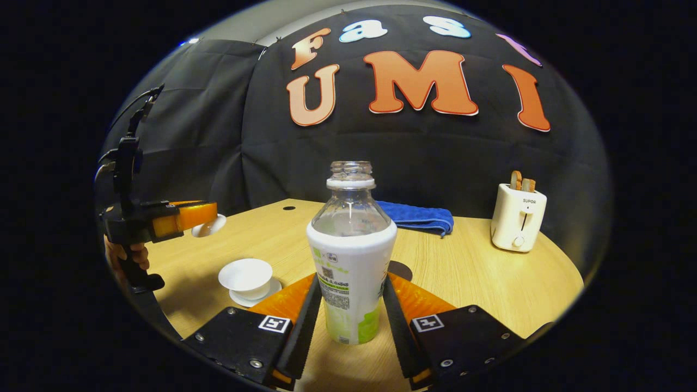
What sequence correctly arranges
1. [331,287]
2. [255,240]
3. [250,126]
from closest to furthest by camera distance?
[331,287] < [255,240] < [250,126]

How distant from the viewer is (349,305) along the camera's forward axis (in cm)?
10.3

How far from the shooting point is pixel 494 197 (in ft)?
1.34

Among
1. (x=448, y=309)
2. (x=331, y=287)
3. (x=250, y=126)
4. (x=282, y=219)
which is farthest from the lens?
(x=250, y=126)

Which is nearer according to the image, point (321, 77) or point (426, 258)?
point (426, 258)

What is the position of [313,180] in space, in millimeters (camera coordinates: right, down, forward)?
(-143, -92, 693)

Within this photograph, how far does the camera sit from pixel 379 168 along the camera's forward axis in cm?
55.8

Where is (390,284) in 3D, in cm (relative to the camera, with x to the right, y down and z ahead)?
(3.2, 7.3, 11.8)

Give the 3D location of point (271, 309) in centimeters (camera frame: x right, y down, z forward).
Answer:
(-4.8, 7.6, 8.1)

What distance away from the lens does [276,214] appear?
1.900 ft

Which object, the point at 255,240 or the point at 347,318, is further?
the point at 255,240

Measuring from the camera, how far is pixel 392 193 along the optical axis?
562 millimetres

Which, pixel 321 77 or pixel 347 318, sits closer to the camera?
pixel 347 318

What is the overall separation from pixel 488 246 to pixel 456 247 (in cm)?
9.2

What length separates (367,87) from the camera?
47.3 centimetres

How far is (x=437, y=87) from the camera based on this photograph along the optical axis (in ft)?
1.21

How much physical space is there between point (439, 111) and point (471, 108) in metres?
0.11

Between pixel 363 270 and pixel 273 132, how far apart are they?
0.84 metres

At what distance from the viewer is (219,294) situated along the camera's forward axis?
19.5 centimetres

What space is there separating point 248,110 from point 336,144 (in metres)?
0.70

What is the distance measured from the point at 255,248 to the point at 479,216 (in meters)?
0.65

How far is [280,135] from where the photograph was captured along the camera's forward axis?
2.314ft

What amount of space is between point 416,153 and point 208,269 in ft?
2.10
